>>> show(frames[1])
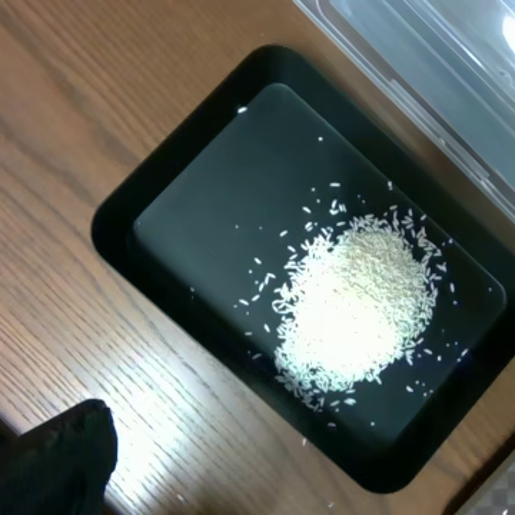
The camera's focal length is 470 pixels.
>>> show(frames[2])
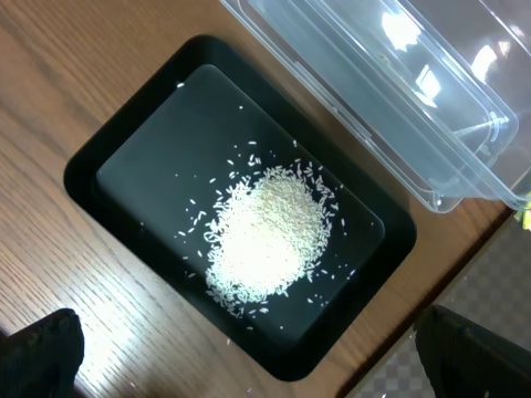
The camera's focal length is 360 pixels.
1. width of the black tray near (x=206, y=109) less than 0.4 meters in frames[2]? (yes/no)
Yes
